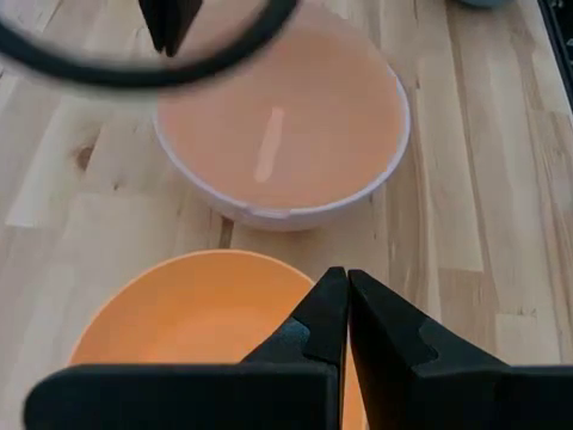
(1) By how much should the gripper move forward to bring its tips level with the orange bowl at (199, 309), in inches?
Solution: 5.5
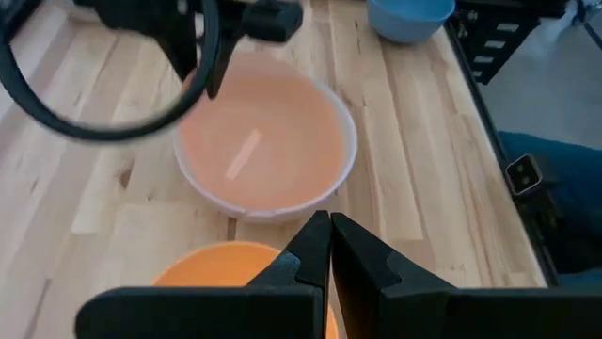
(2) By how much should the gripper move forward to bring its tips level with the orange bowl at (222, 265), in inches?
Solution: 5.6
